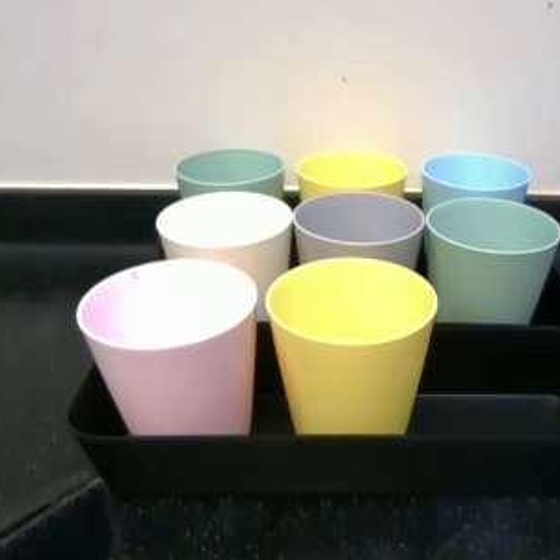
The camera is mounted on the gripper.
### Hey, how wide's the yellow cup seen at (350, 306)? (Unit: inches) Just the number.
2.5

### Is the large pink cup seen at (164, 317)'s width bigger than 4in? Return a boolean.
false

### Compute the depth of the yellow cup seen at (350, 306) in camera coordinates. (Unit: inches) Just the number.
11.5

### Of the large pink cup seen at (164, 317) and the white cup seen at (226, 226), which is a longer way from the camera?
white cup

### At what distance from the camera does the tray seen at (529, 415) appear? (Unit: inches) Just the number.
13.0

